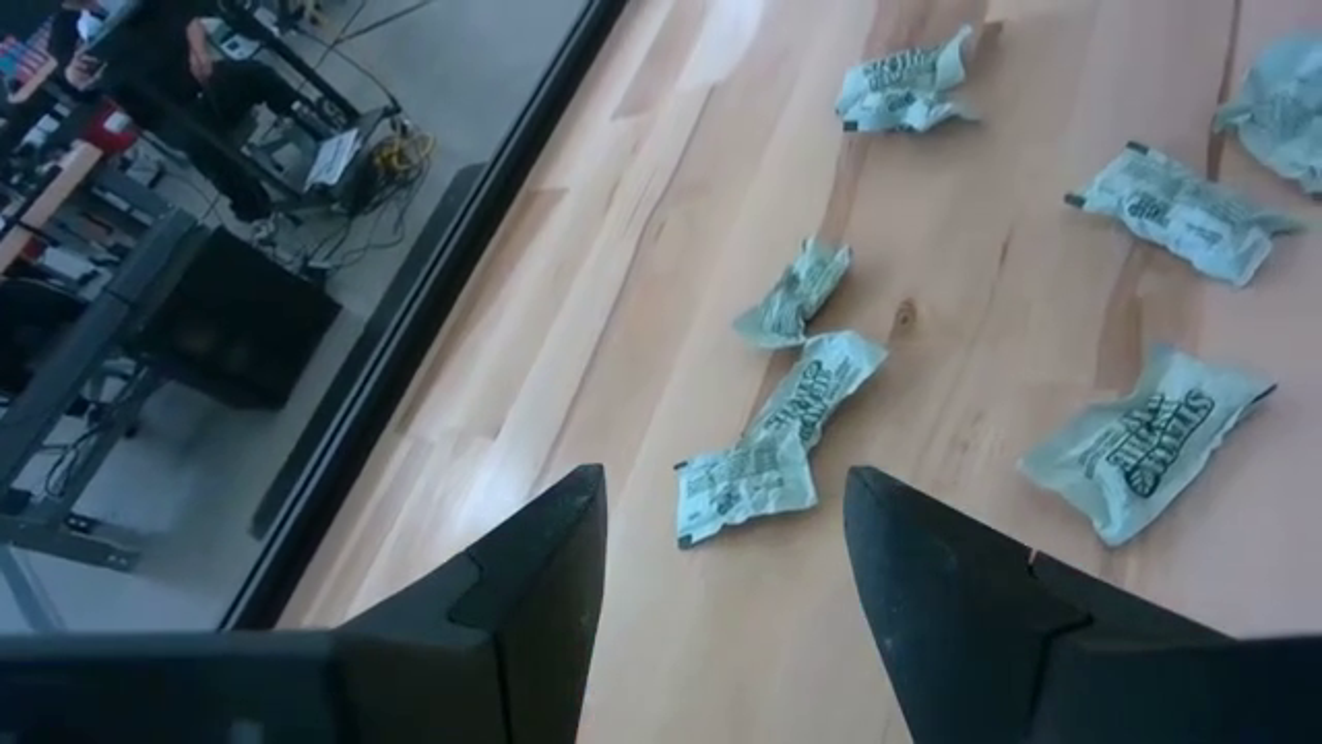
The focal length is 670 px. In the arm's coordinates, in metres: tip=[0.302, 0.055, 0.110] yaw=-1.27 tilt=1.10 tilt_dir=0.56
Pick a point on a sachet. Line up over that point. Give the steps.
Sachet: pixel (746, 480)
Spot straight below the gripper: (886, 669)
Gap right in the image ≈ -0.031 m
Gap up in the image ≈ 0.062 m
Image right, in the arm's axes = (cos(yaw), sin(yaw)) = (cos(-1.27), sin(-1.27)) = (0.296, -0.955)
Image up, in the arm's axes = (-sin(yaw), cos(yaw)) = (0.955, 0.296)
Move = gap right · image right + gap up · image up = -0.031 · (0.296, -0.955) + 0.062 · (0.955, 0.296) = (0.050, 0.048) m
New position = tip + move = (0.302, 0.055) + (0.050, 0.048) = (0.352, 0.103) m
Distance to move = √(0.050² + 0.048²) = 0.069 m
Lined up already (within 0.02 m)? 0.069 ≥ 0.02, so no
